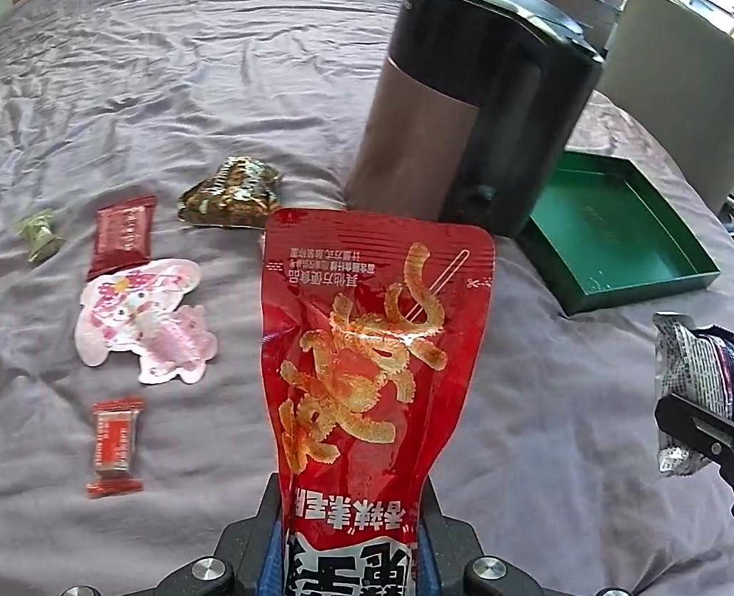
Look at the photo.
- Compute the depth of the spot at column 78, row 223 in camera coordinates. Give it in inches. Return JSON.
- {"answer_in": 13.1}
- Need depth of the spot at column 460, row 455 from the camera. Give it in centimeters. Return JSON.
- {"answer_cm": 26.4}
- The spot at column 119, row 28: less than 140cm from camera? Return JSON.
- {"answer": true}
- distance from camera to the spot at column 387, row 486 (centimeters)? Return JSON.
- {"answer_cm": 9.2}
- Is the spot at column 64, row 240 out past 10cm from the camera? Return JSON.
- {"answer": true}
